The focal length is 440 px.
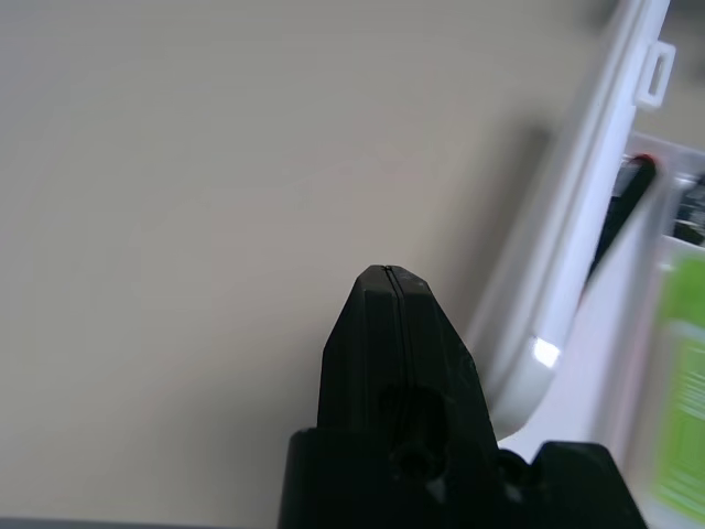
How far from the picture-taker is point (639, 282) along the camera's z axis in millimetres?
191

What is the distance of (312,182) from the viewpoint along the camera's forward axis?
23.2cm

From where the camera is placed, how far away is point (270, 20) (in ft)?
1.051

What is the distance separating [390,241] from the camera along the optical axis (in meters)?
0.209

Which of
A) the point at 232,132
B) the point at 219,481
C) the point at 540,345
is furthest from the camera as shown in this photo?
the point at 232,132

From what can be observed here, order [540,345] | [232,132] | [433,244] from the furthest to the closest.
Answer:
1. [232,132]
2. [433,244]
3. [540,345]

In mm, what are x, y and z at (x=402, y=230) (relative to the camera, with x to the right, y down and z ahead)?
(25, -17, 212)

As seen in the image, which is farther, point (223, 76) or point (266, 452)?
point (223, 76)

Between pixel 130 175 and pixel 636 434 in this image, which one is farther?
pixel 130 175

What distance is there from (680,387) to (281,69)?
0.273m

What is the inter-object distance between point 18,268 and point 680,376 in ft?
0.958

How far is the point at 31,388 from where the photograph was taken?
17.9cm

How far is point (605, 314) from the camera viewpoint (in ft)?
0.602

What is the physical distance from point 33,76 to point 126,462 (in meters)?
0.277

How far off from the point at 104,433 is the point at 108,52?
270 mm

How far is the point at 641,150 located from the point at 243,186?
0.693 ft

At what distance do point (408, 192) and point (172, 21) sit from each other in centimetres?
24.0

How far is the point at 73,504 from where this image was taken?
155 mm

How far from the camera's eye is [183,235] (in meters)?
0.217

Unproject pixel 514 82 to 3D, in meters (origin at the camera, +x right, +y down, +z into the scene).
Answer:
(0.103, -0.115, 0.273)

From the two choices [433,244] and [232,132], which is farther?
[232,132]

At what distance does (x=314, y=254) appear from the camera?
0.207 meters

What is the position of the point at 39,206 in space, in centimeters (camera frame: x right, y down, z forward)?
(-16.7, -3.1, 23.2)
